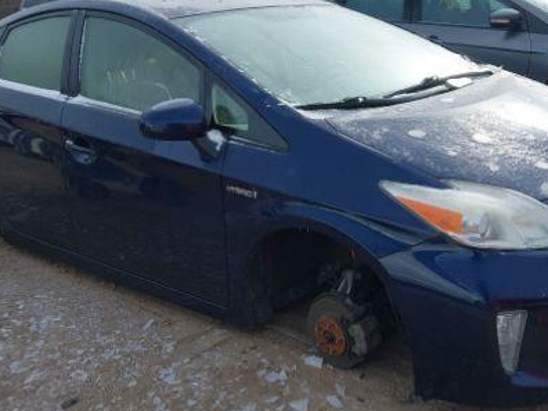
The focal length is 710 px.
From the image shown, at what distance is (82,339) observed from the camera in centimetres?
349

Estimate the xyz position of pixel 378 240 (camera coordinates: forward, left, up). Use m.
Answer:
(2.54, -0.38, -0.12)

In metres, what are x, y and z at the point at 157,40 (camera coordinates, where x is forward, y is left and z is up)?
(3.38, 0.55, 0.78)

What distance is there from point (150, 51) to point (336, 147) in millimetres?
1206

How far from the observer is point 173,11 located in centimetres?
351

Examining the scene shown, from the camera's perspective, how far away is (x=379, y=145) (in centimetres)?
268

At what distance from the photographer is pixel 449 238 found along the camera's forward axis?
2.42 m

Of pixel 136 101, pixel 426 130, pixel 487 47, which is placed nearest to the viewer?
pixel 426 130

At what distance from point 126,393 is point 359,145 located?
1.41 meters

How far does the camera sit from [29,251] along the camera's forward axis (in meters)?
4.30

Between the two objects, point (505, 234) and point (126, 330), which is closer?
point (505, 234)

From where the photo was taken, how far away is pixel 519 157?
8.80 ft

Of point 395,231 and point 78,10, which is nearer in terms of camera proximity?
point 395,231

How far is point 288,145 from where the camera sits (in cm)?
282

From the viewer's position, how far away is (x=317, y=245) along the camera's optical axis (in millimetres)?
3103

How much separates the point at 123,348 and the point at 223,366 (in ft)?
1.78

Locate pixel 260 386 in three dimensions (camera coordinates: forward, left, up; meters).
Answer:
(2.95, 0.05, -0.74)

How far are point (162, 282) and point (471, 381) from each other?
1.56 m

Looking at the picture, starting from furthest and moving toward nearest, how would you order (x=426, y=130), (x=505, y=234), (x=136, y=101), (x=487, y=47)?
1. (x=487, y=47)
2. (x=136, y=101)
3. (x=426, y=130)
4. (x=505, y=234)

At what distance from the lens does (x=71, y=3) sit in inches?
155

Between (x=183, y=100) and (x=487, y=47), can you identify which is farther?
(x=487, y=47)

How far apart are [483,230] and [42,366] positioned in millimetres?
2078

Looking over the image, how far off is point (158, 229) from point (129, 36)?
976mm
